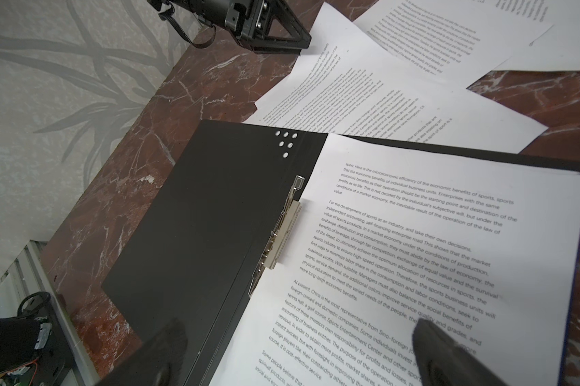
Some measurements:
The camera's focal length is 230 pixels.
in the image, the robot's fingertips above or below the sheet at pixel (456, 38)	below
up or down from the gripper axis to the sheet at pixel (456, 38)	up
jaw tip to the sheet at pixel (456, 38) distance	0.344 m
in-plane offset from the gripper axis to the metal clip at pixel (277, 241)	0.018 m left and 0.053 m down
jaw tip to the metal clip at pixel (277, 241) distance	0.141 m
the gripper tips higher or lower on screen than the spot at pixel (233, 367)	higher
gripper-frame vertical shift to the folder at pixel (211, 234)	0.088 m down
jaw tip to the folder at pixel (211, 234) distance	0.238 m
